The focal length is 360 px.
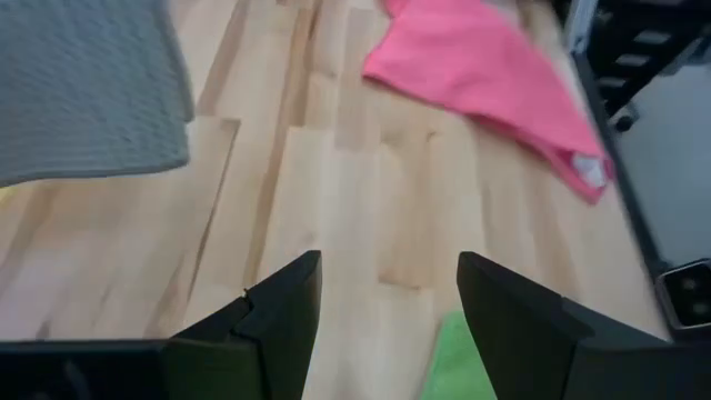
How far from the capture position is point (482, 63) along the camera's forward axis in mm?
368

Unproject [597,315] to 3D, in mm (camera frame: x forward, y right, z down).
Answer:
(66, 44, 21)

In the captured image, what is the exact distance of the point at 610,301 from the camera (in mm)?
283

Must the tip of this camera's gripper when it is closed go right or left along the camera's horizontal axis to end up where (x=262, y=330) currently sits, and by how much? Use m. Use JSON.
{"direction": "left", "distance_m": 0.026}

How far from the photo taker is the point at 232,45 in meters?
0.375

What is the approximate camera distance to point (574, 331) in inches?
2.38

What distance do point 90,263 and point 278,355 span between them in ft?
0.834

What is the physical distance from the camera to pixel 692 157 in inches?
57.01

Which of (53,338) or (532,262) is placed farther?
(532,262)

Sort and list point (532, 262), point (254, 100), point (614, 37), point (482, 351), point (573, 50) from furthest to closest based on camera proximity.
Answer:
point (614, 37) > point (573, 50) > point (254, 100) > point (532, 262) > point (482, 351)

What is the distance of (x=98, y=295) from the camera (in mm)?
242

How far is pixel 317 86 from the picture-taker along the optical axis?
36.1cm

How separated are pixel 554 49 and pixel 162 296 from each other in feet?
1.615

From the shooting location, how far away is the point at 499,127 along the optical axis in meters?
0.355

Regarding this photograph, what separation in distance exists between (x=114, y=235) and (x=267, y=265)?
115mm

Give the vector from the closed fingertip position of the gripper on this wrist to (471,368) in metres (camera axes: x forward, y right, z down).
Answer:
(0.133, 0.067, 0.093)

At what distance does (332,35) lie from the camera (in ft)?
1.318

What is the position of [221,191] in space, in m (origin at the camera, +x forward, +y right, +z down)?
(0.291, -0.111, -0.010)

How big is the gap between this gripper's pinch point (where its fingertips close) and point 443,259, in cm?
18.6

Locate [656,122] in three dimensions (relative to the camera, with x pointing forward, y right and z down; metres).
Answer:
(1.523, 1.274, -0.347)

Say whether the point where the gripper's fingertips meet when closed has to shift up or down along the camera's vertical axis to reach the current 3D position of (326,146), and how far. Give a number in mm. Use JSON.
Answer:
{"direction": "up", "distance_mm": 71}

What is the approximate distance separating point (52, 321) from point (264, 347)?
0.839 feet

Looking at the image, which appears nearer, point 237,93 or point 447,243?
point 447,243

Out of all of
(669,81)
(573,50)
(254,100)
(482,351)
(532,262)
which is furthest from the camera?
(669,81)

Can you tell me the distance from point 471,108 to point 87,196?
1.126ft

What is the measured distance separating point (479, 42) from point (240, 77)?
0.822 feet

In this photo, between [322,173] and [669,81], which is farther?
[669,81]
